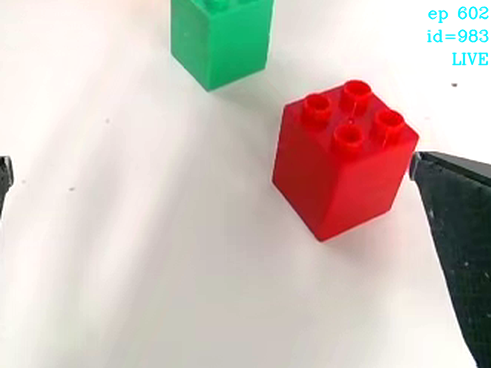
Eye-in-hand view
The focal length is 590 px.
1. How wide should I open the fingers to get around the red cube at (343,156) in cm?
4.8
